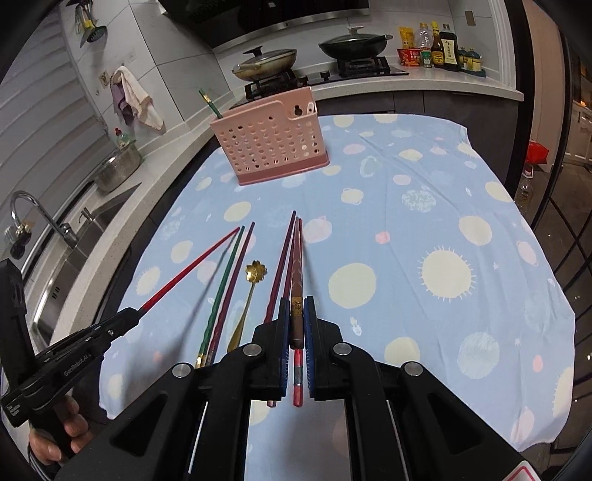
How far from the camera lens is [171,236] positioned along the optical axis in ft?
1.310

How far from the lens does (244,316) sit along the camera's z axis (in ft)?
0.815

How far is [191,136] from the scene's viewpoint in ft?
2.307

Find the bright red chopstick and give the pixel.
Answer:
(188, 270)

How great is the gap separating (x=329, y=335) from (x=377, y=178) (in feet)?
1.029

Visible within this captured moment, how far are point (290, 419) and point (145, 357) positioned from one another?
217mm

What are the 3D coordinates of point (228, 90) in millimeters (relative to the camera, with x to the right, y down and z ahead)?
(-421, -966, 1111)

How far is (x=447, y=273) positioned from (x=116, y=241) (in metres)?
0.568

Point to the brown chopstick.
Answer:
[296, 274]

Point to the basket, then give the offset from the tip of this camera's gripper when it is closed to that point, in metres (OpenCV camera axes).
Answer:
(270, 142), offset (-0.048, -0.221, 0.239)

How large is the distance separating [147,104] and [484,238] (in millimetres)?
1142

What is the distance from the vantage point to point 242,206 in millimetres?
389

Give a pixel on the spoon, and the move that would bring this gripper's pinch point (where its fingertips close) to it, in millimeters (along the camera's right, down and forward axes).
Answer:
(253, 278), offset (-55, 0, 146)

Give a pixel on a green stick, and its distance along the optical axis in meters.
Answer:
[208, 102], 0.355 meters

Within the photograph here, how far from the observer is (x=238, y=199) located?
0.409 metres

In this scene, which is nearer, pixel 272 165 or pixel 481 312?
pixel 481 312

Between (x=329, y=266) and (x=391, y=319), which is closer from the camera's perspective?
(x=391, y=319)

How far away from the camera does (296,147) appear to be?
376 mm

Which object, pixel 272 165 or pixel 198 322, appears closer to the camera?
pixel 198 322

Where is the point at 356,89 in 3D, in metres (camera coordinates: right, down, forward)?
(0.202, -0.544, 0.629)

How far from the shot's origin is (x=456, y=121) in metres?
0.635

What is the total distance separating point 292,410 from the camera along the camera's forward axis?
168 mm
